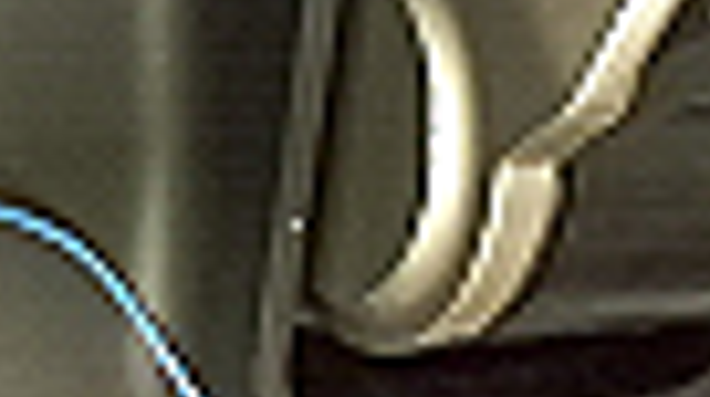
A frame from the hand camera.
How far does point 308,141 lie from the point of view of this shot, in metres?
Around 0.267 metres.
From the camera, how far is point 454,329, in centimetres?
Roughly 25.7 centimetres.
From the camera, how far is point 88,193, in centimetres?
27.1 centimetres.
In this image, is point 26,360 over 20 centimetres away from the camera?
yes
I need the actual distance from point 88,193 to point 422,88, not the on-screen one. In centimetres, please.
~10.3 centimetres
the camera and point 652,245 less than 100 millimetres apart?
no
